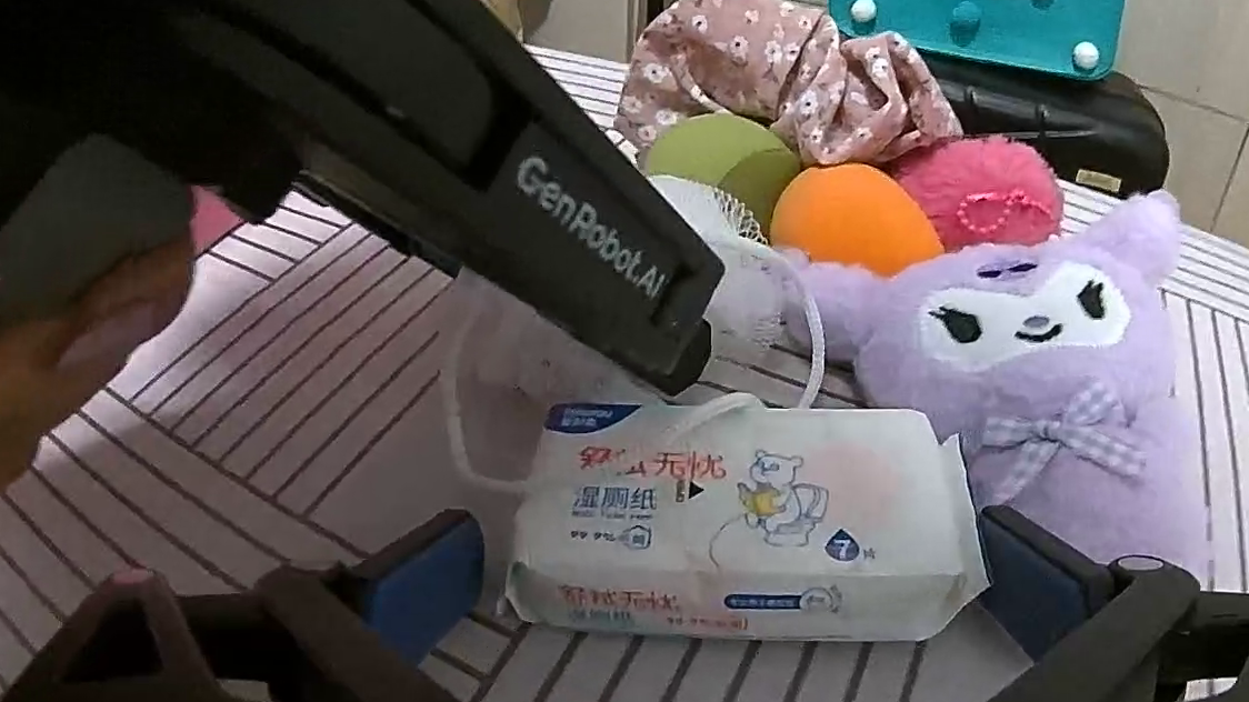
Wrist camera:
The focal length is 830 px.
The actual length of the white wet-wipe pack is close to 3.1 inches.
